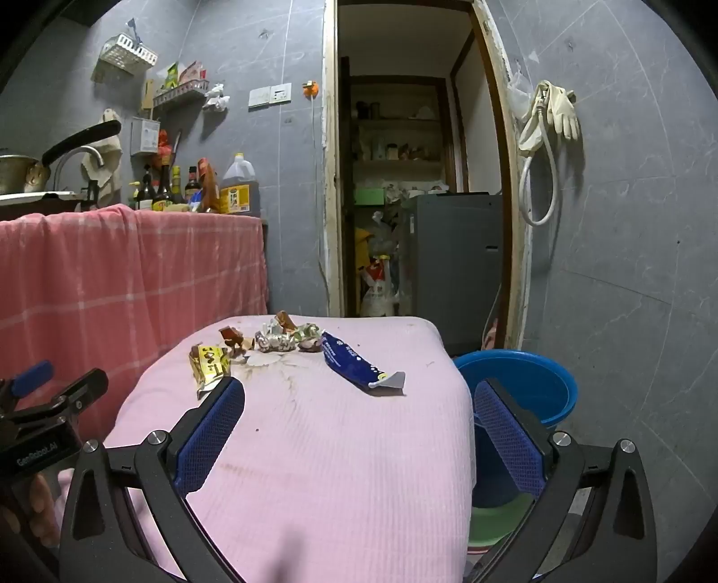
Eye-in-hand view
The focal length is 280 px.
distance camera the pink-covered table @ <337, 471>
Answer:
Looks like 18.7 centimeters.
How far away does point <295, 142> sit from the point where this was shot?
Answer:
About 85.1 centimeters from the camera.
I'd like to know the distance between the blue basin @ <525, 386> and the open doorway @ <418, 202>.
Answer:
96.7 centimeters
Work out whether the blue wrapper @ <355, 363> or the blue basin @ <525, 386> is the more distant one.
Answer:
My answer is the blue basin.
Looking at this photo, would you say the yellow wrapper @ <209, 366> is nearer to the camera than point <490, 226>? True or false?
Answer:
true
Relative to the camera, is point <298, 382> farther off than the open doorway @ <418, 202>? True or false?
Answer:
false
